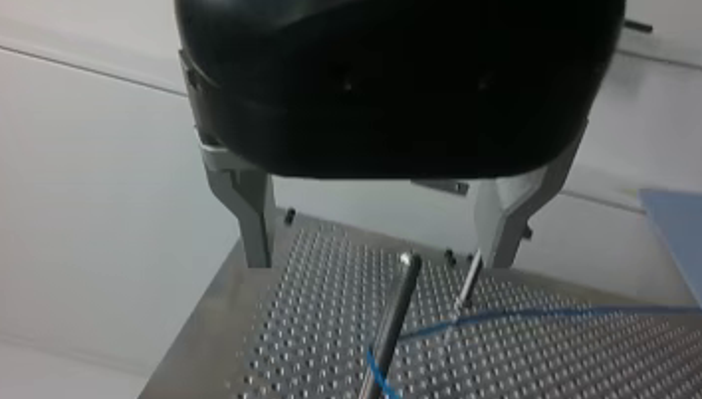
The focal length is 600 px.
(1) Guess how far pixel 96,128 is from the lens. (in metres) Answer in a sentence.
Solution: The distance from the camera to pixel 96,128 is 1.23 metres.
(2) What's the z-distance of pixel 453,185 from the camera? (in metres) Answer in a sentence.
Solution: Seen from the camera, pixel 453,185 lies at a depth of 1.23 metres.
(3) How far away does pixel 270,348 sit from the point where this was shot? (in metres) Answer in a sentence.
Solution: Along the camera's viewing axis, pixel 270,348 is 0.47 metres out.
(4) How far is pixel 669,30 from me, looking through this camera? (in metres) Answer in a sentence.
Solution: The camera sees pixel 669,30 at a depth of 1.34 metres.
